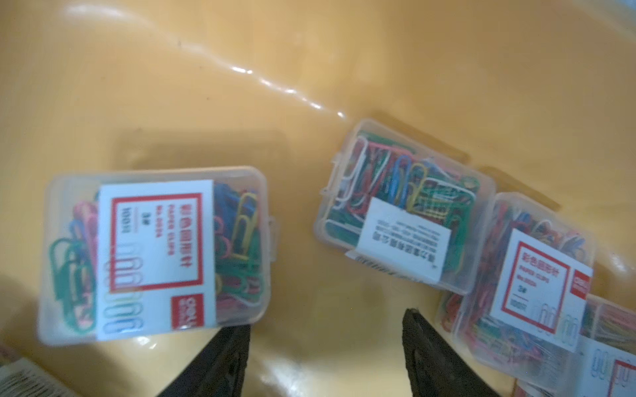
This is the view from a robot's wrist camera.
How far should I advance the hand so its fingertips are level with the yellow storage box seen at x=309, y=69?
5 cm
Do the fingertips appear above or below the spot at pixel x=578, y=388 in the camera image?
above
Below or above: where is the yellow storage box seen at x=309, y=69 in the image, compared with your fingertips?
above
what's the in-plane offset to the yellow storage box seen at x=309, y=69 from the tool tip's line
left by 1 cm, then up by 9 cm
